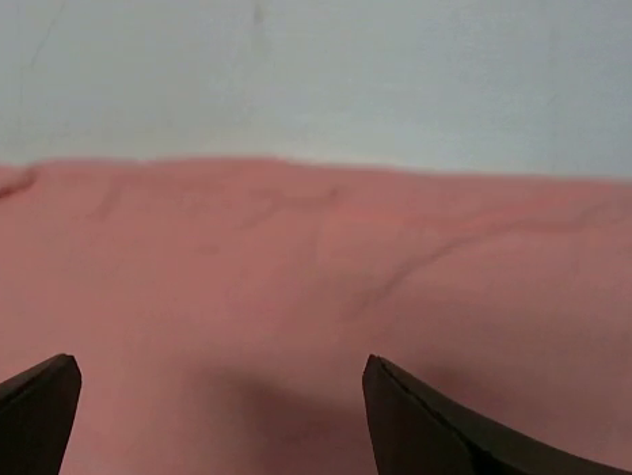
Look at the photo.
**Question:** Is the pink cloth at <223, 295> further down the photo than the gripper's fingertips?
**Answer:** no

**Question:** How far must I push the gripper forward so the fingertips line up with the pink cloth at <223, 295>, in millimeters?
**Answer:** 76 mm

